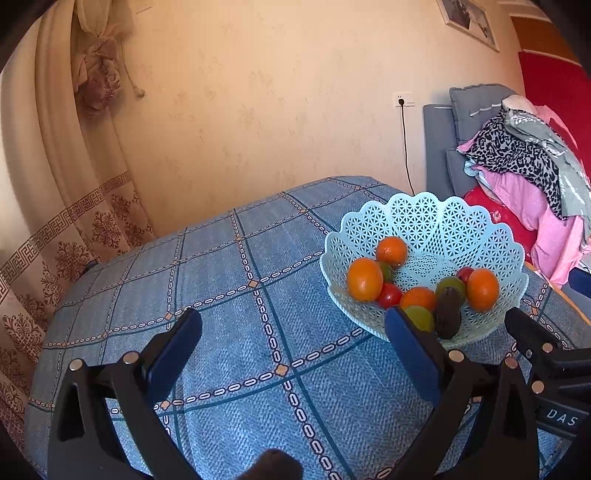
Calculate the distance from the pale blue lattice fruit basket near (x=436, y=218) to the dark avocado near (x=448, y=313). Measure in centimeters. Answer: 15.9 centimeters
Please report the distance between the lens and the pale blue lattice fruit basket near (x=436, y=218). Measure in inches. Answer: 9.9 inches
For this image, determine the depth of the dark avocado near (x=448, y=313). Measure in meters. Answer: 0.135 meters
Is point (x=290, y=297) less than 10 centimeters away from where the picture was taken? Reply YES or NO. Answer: NO
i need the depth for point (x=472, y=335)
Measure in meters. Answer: 0.116 meters
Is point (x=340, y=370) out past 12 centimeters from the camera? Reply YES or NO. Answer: YES
